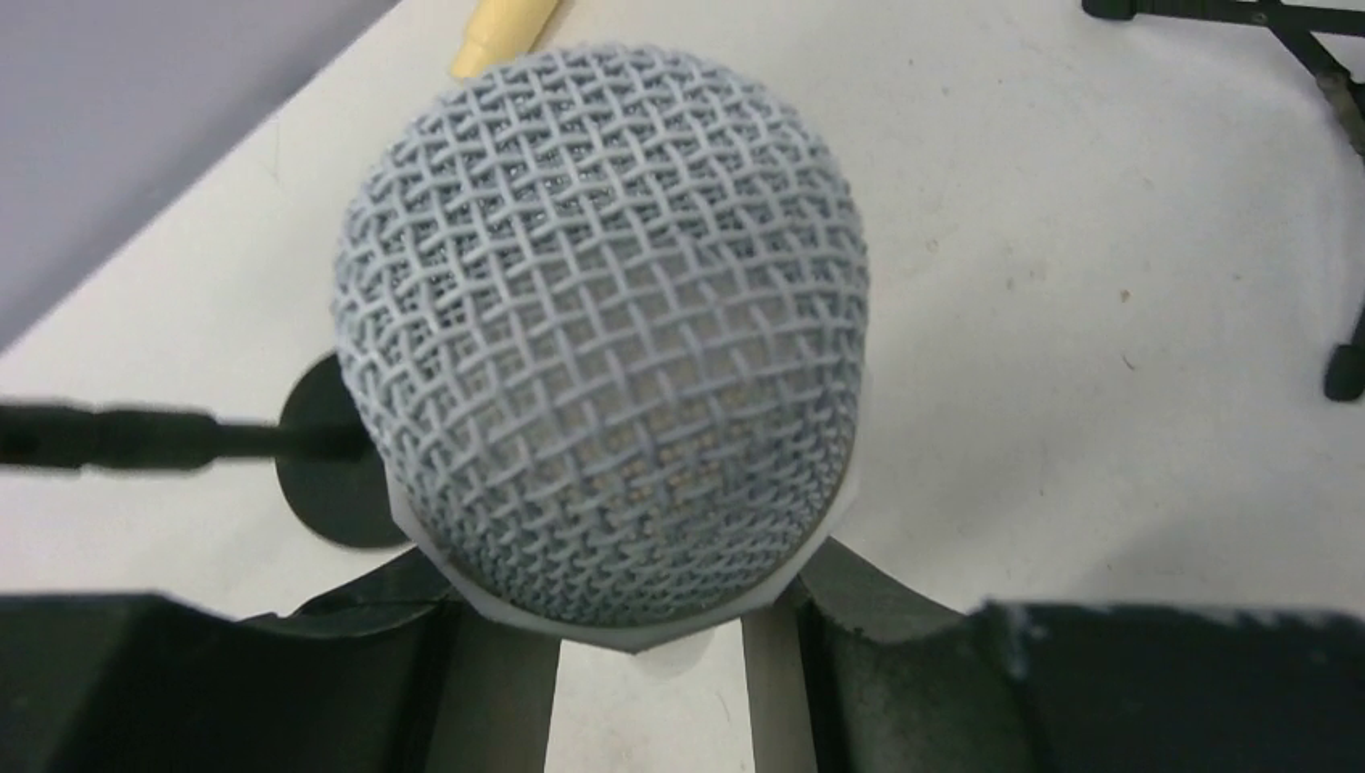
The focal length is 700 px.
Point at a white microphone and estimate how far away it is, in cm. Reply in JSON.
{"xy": [599, 306], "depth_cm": 6.6}
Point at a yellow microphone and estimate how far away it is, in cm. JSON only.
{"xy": [494, 39], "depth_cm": 35.7}
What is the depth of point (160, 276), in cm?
41.3
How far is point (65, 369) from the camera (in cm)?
42.2
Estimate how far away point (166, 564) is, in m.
0.394
